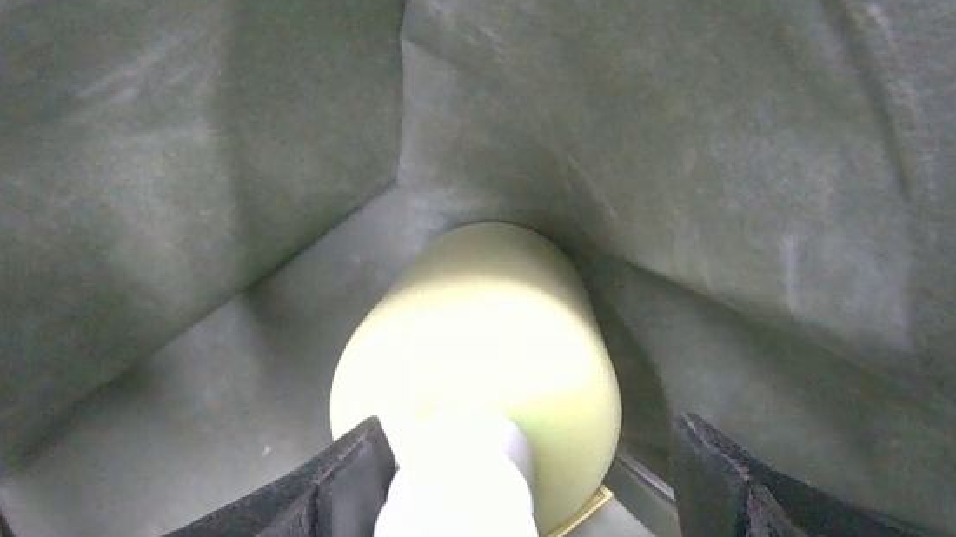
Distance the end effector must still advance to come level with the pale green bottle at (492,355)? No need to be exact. roughly 0.01 meters
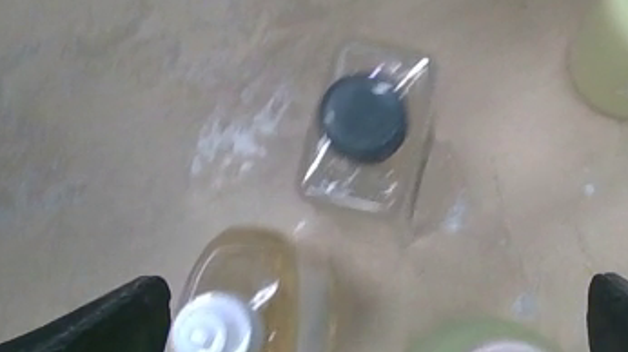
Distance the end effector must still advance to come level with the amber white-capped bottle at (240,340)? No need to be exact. roughly 0.05 meters
